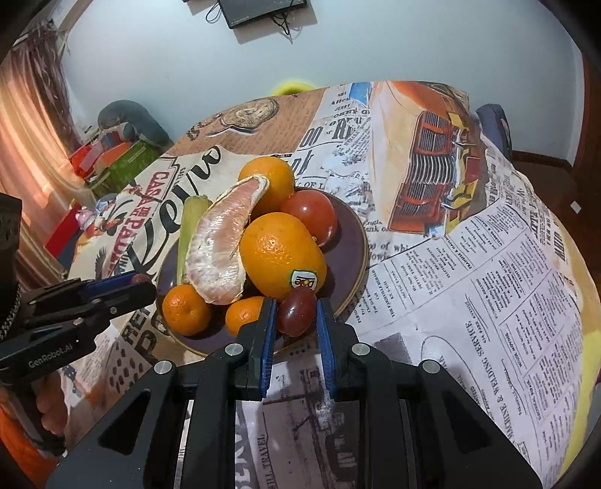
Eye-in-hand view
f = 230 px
Which side of the peeled pomelo wedge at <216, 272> needs a block so the red tomato at <310, 206> can't slide sideways into it, left or right, from the camera's view? right
To move the view from the red tomato at <310, 206> over to the peeled pomelo wedge, should the frame pan right or left? left
